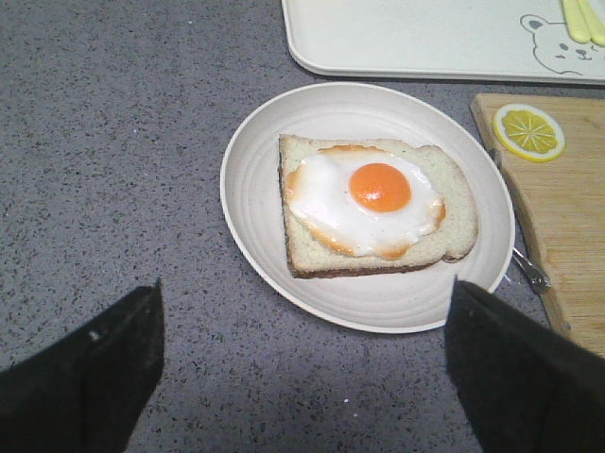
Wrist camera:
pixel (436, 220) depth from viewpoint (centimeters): 31.0
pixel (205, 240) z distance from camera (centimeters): 29.9
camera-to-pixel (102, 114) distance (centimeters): 34.3
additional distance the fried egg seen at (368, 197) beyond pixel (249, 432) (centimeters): 6.3
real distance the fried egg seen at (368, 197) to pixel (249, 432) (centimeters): 15.5
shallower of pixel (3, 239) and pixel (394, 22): pixel (3, 239)
